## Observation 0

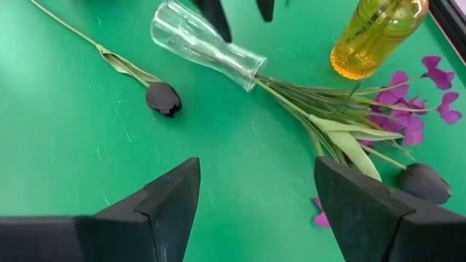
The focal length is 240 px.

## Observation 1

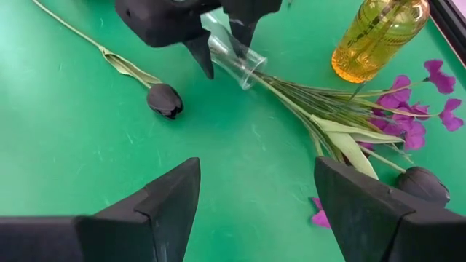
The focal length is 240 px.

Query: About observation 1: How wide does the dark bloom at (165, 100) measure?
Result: roughly 4.5 centimeters
